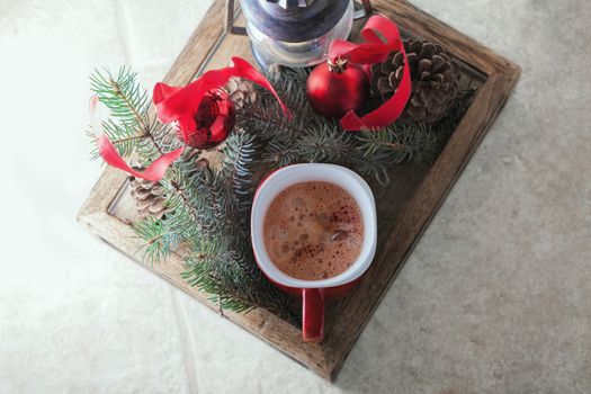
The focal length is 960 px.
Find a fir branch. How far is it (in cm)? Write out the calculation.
Position in the image: (399, 143)
Edges: (358, 143), (437, 143)
Size in the image = 437 − 358 = 79 px
Real size ≈ 6.2 cm
Depth = focal length × real size ÷ size in the image = 960 × 6.2 ÷ 79 = 75.3 cm
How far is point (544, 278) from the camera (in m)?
0.932
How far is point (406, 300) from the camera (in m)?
0.933
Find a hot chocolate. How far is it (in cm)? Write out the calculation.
Position in the image: (313, 231)
Edges: (267, 250), (359, 212)
Size in the image = √((359 − 267)² + (250 − 212)²) = 100 px
Real size ≈ 7.7 cm
Depth = focal length × real size ÷ size in the image = 960 × 7.7 ÷ 100 = 73.9 cm
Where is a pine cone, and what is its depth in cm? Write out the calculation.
Position in the image: (423, 80)
Edges: (386, 60), (454, 99)
Size in the image = √((454 − 386)² + (99 − 60)²) = 78 px
Real size ≈ 6.1 cm
Depth = focal length × real size ÷ size in the image = 960 × 6.1 ÷ 78 = 75.1 cm
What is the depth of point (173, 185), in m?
0.713
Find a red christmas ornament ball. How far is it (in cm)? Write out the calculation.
Position in the image: (337, 88)
Edges: (307, 93), (368, 81)
Size in the image = √((368 − 307)² + (93 − 81)²) = 62 px
Real size ≈ 4.8 cm
Depth = focal length × real size ÷ size in the image = 960 × 4.8 ÷ 62 = 74.3 cm
